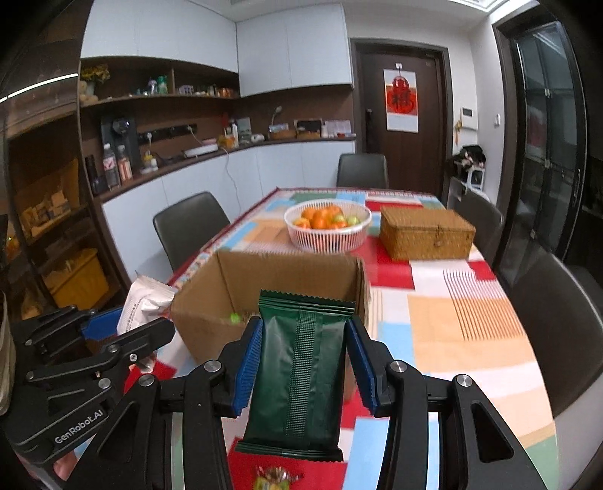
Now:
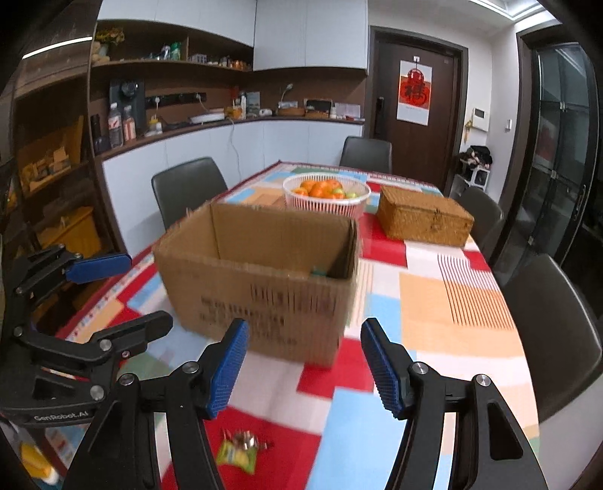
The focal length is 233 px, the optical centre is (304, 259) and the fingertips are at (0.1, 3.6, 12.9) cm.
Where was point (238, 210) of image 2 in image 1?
[245, 258]
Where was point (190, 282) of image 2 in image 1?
[209, 338]
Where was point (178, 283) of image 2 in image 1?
[197, 340]
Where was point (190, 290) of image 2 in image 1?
[209, 344]
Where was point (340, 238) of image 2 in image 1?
[348, 275]
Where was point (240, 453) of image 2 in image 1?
[274, 486]
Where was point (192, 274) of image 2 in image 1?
[210, 331]
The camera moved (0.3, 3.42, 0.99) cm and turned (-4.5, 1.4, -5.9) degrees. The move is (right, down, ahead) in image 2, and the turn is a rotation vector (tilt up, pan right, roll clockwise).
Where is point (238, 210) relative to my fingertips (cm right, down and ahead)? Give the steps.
Match in image 1: (245, 258)
Lens distortion: too large to triangulate
Estimated depth ~ 33.3 cm
Right of the camera ~ -9.9 cm
Down from the camera ~ -7.4 cm
Offset = (right, down, depth) - fingertips = (-9.9, -7.4, 33.3) - (0.1, 3.6, 12.9) = (-10.0, -11.0, 20.4) cm
Is that point where the fingertips would close? no
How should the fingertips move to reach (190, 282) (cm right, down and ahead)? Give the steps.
Match in image 1: (209, 338)
Lens distortion: too large to triangulate
Estimated depth ~ 23.4 cm
Right of the camera ~ -12.6 cm
Down from the camera ~ 2.5 cm
Offset = (right, down, depth) - fingertips = (-12.6, 2.5, 23.4) - (0.1, 3.6, 12.9) = (-12.7, -1.1, 10.5) cm
Is that point where the fingertips would close? no
